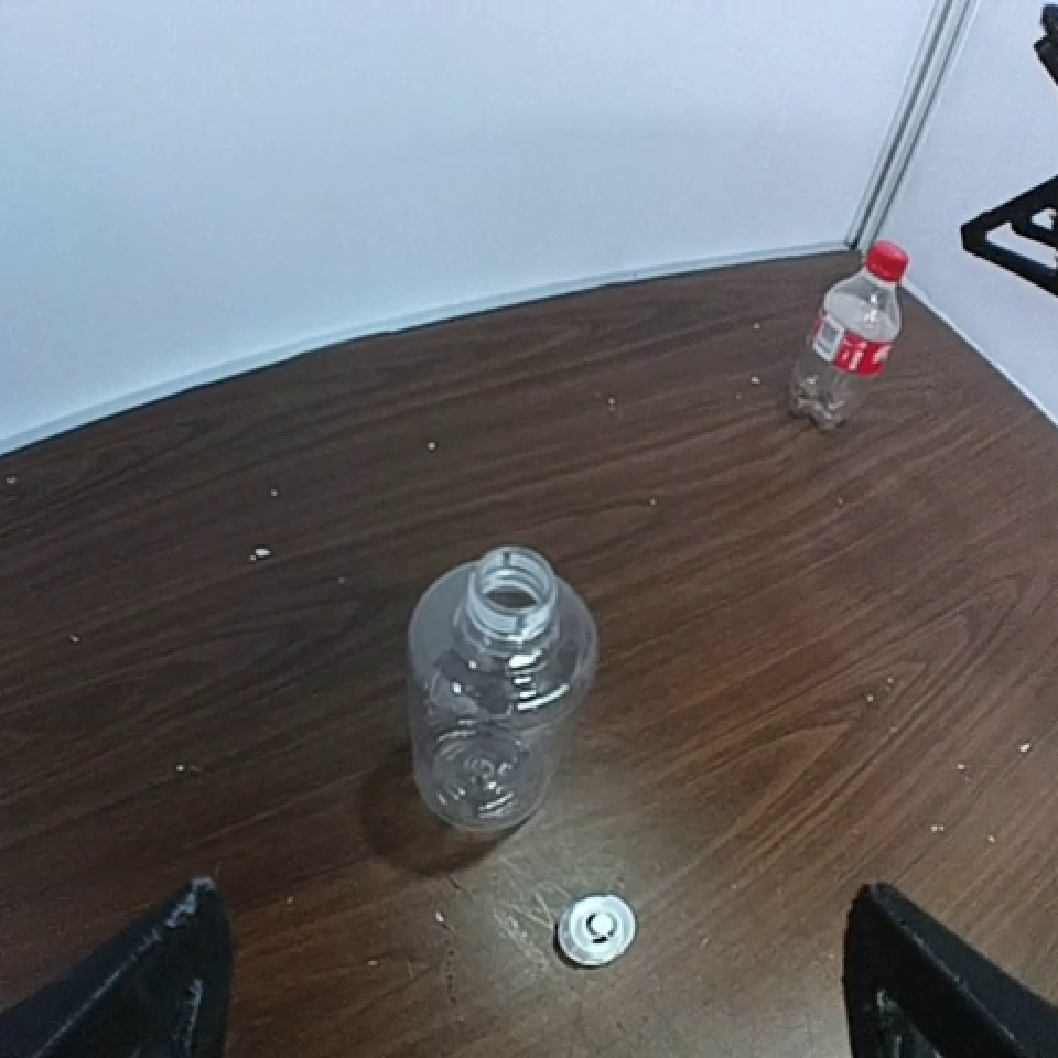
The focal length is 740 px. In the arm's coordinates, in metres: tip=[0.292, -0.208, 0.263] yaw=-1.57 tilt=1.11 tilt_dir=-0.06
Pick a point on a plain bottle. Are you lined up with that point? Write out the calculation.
Plain bottle: pixel (501, 717)
Where the gripper would land if lowered straight down: (471, 1020)
Offset right in the image ~ 0.001 m
Offset up in the image ~ 0.091 m
Image right, in the arm's axes = (cos(yaw), sin(yaw)) = (cos(-1.57), sin(-1.57)) = (0.001, -1.000)
Image up, in the arm's axes = (-sin(yaw), cos(yaw)) = (1.000, 0.001)
Move = offset right * image right + offset up * image up = 0.001 * (0.001, -1.000) + 0.091 * (1.000, 0.001) = (0.091, -0.001) m
Target = tip + move = (0.292, -0.208) + (0.091, -0.001) = (0.383, -0.209) m
Length of the move = sqrt(0.091**2 + (-0.001)**2) = 0.091 m
Lined up (within 0.02 m)? 0.091 >= 0.02, so no
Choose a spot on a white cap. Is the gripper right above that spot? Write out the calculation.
White cap: pixel (596, 929)
Where the gripper would land if lowered straight down: (471, 1020)
Offset right in the image ~ 0.054 m
Offset up in the image ~ 0.042 m
Image right, in the arm's axes = (cos(yaw), sin(yaw)) = (cos(-1.57), sin(-1.57)) = (0.001, -1.000)
Image up, in the arm's axes = (-sin(yaw), cos(yaw)) = (1.000, 0.001)
Move = offset right * image right + offset up * image up = 0.054 * (0.001, -1.000) + 0.042 * (1.000, 0.001) = (0.042, -0.054) m
Target = tip + move = (0.292, -0.208) + (0.042, -0.054) = (0.334, -0.262) m
Length of the move = sqrt(0.042**2 + (-0.054)**2) = 0.068 m
Lined up (within 0.02 m)? 0.068 >= 0.02, so no
